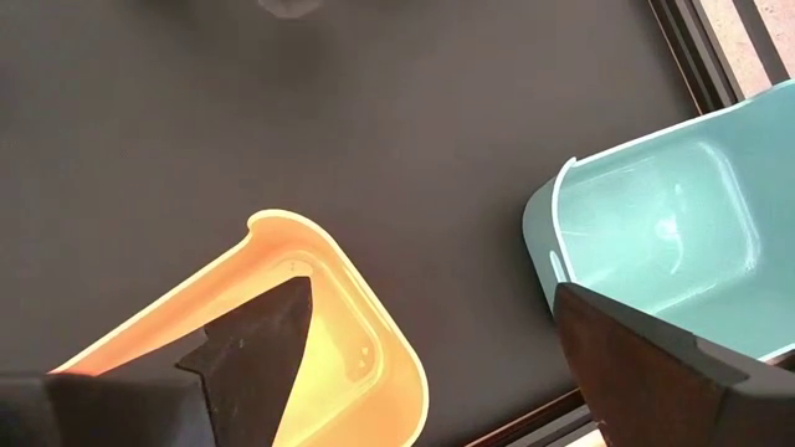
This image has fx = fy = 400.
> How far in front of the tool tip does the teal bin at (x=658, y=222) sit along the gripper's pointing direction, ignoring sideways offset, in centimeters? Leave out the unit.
19.6
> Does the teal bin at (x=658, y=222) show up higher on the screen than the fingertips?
yes
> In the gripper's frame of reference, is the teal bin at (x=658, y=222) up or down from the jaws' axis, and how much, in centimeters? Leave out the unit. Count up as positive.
-5.1
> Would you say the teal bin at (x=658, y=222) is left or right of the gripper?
right
